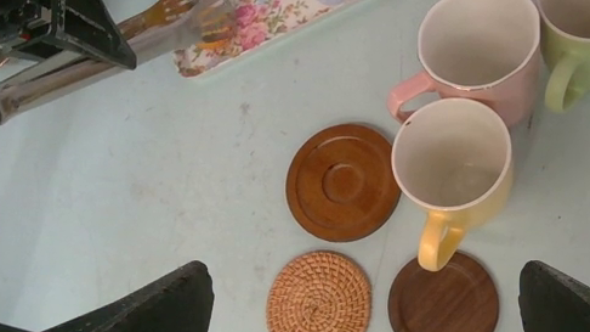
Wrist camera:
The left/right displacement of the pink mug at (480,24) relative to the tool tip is eighty-six millimetres to the right.
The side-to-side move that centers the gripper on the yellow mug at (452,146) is sixty-eight millimetres to the right.
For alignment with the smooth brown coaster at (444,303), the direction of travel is right.
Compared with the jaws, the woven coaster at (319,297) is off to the left.
